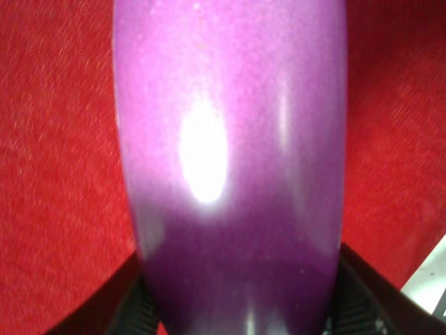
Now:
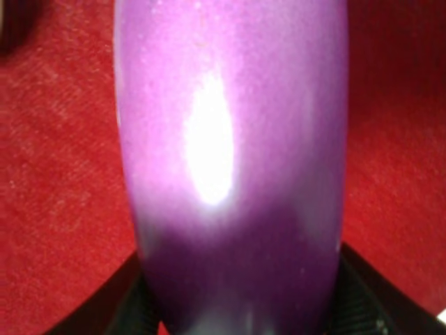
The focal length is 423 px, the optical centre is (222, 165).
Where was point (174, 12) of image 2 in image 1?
moved
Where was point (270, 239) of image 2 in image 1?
moved
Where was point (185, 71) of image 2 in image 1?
moved
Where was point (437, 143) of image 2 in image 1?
hidden
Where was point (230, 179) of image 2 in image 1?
moved
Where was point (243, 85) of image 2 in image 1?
moved
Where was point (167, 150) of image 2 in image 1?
moved
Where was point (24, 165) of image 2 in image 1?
out of view
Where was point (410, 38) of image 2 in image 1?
hidden
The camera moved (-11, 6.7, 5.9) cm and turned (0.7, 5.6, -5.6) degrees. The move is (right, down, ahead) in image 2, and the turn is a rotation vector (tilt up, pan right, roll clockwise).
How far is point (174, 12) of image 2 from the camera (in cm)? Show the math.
In image 1: it moved, so can't triangulate
Estimated depth ≈ 7.0 cm
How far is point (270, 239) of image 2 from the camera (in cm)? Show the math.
In image 1: it moved, so can't triangulate
Estimated depth ≈ 7.6 cm
